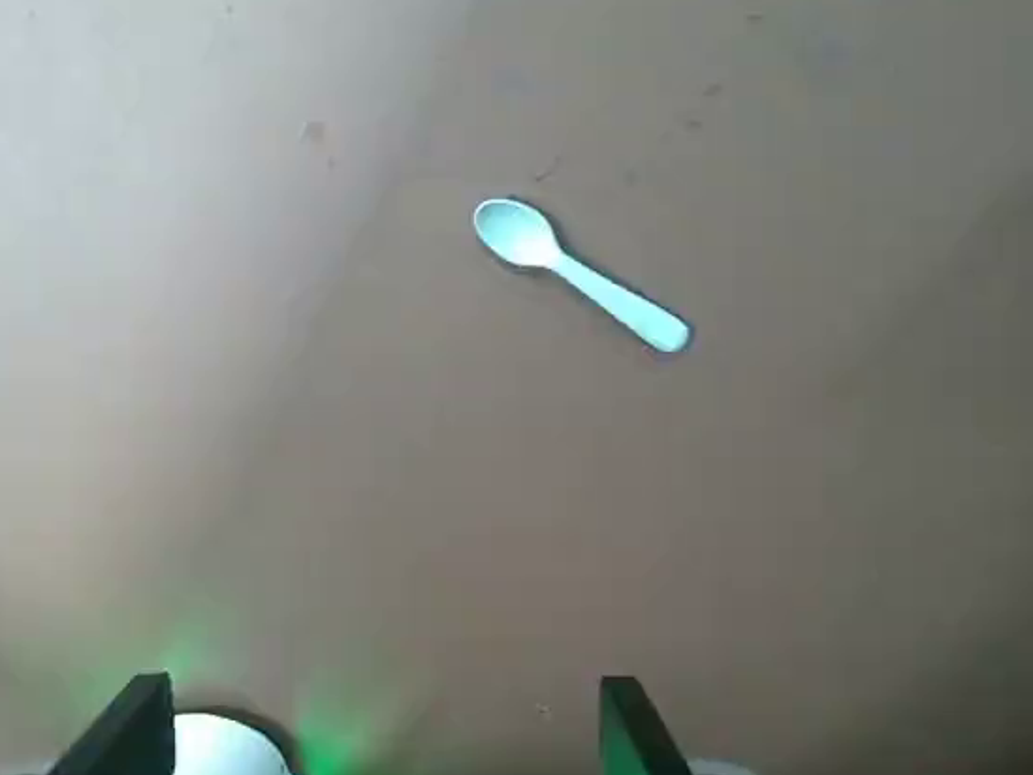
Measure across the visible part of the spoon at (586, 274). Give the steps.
True span ~ 15.8 cm
Endpoints: (477, 209), (688, 335)
Apparent span = sqrt((688 - 477)**2 + (335 - 209)**2) = 246 px
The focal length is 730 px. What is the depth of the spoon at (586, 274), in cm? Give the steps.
Distance from the camera = focal length * true span / apparent span = 730 * 15.8 / 246 = 46.9 cm
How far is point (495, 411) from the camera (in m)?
0.51
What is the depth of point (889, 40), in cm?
38.1
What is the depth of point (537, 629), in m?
0.60
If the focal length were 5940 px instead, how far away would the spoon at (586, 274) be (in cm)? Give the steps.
Distance from the camera = focal length * true span / apparent span = 5940 * 15.8 / 246 = 381.5 cm
